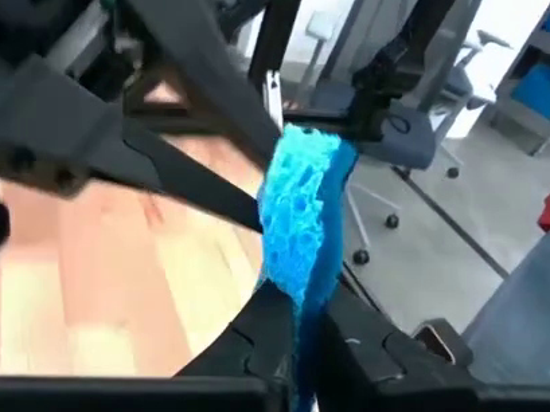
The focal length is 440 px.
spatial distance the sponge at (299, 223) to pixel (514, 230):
2.6 m.
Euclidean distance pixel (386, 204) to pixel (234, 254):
1.8 m.
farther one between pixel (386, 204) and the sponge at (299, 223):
Pixel (386, 204).
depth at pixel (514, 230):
2.3 m.
